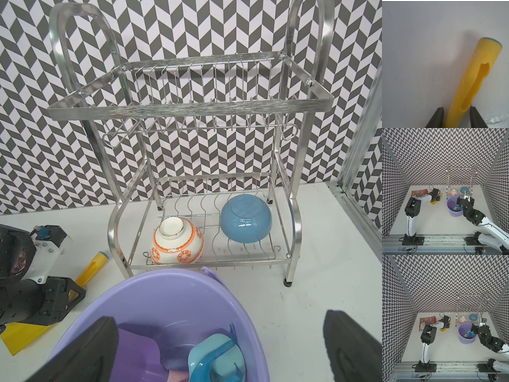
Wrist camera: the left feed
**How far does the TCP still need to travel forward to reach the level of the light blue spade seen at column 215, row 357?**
8.8 centimetres

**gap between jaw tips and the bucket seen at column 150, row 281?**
19.0 centimetres

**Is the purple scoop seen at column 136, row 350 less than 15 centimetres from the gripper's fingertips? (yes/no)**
No

